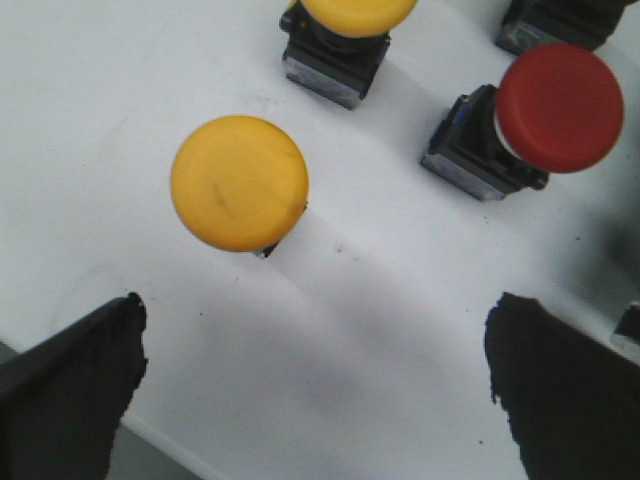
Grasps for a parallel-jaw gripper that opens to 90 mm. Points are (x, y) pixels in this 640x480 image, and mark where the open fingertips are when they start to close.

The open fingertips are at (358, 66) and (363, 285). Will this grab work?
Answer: No

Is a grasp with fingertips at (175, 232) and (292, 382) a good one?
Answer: No

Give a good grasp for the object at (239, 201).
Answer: [[161, 237], [327, 155]]

